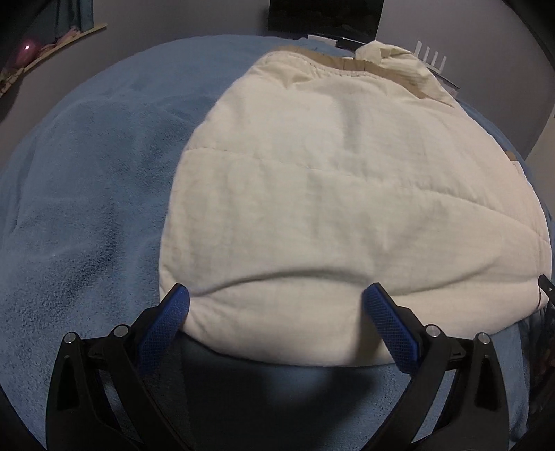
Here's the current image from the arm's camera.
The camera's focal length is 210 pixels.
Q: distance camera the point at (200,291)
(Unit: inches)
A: Depth: 3.9 inches.
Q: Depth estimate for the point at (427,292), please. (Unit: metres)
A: Somewhere near 0.099 metres.
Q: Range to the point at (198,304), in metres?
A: It's roughly 0.098 metres from the lens.
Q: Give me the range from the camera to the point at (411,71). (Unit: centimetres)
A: The camera is 17.6 centimetres from the point at (411,71).
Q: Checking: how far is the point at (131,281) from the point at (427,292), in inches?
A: Roughly 7.0 inches in a straight line.
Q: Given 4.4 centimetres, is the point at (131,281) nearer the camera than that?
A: No
